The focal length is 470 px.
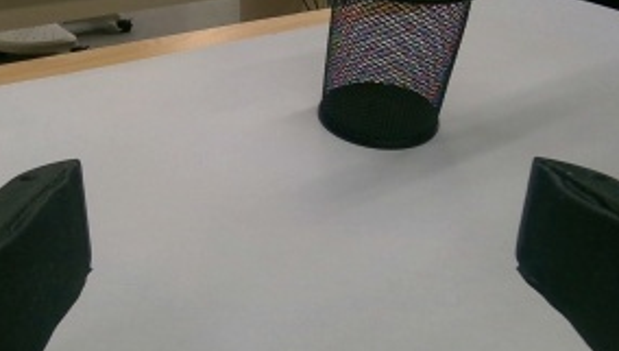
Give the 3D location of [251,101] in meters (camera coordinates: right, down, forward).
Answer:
(-0.044, -0.056, 0.349)

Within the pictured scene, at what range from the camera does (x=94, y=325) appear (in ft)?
0.614

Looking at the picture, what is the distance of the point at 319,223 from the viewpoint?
25.0cm

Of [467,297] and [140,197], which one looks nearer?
[467,297]

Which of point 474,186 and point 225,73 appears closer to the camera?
point 474,186

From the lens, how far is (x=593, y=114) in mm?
370

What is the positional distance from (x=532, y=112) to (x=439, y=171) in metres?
0.119

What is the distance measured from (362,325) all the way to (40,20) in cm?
137.7

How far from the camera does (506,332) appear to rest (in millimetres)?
207

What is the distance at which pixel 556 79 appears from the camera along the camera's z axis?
416mm

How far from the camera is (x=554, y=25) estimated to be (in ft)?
1.736

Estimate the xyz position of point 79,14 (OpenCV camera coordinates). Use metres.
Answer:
(-0.668, -0.468, 1.279)

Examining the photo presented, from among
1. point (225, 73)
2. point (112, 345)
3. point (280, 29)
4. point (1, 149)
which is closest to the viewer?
point (112, 345)

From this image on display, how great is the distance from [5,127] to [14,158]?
4.2 centimetres

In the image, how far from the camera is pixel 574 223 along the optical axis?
85 millimetres

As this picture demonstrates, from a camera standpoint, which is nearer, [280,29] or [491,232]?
[491,232]

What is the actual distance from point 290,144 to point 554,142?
0.572 ft

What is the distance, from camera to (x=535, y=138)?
335mm

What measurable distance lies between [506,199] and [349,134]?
98 millimetres

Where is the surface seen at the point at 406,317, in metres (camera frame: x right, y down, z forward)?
(0.039, 0.059, 0.208)

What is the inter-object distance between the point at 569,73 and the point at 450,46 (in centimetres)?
19.9

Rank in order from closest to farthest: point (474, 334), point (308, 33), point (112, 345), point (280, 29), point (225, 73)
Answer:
point (112, 345) < point (474, 334) < point (225, 73) < point (308, 33) < point (280, 29)

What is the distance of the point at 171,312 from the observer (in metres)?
0.197
